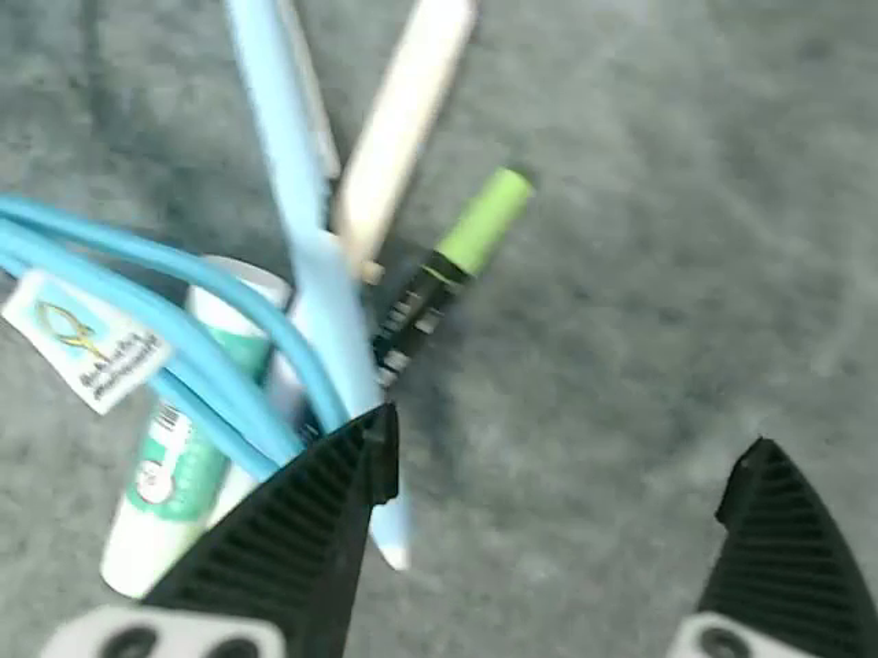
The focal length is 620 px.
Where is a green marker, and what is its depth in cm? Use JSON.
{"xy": [461, 254], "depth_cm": 14.7}
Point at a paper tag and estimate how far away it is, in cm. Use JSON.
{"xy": [84, 329], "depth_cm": 13.2}
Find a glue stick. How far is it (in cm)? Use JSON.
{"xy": [169, 496], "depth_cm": 14.5}
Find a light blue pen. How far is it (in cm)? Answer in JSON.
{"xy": [327, 305], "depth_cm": 13.9}
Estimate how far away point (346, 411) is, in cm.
14.1
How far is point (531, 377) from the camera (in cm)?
16.0
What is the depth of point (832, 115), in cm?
15.1
